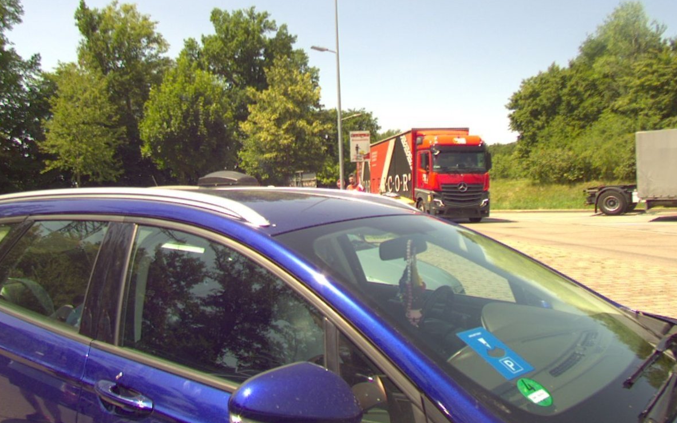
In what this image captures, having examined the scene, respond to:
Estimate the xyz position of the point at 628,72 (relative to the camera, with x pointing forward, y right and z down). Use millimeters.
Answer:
(46826, 21642, -10324)

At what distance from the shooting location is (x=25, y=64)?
39.8 m

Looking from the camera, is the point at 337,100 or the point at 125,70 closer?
the point at 337,100

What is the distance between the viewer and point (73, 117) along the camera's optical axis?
1124 inches

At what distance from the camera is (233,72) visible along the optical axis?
6825 centimetres

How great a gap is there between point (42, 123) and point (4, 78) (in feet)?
13.8

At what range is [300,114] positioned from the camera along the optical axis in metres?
24.4

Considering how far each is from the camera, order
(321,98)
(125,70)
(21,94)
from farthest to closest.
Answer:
1. (125,70)
2. (21,94)
3. (321,98)

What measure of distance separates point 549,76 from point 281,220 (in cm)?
5260

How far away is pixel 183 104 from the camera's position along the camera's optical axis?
3401cm

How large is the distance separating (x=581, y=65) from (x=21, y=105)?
45.6m

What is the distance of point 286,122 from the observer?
79.9ft

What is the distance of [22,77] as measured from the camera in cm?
3943

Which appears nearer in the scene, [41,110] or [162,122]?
[162,122]

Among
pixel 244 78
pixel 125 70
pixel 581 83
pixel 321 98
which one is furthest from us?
pixel 244 78

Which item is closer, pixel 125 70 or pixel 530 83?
pixel 125 70

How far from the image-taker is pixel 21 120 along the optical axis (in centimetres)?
3512

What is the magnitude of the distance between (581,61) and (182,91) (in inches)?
1703

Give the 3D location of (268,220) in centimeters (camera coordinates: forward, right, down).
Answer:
(256, -32, 4)

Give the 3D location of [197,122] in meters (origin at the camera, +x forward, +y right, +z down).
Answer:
(34.01, -8.69, -5.33)

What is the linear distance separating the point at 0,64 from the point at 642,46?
45156 mm

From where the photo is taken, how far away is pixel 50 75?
147 feet

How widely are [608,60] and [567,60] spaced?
20.9 ft
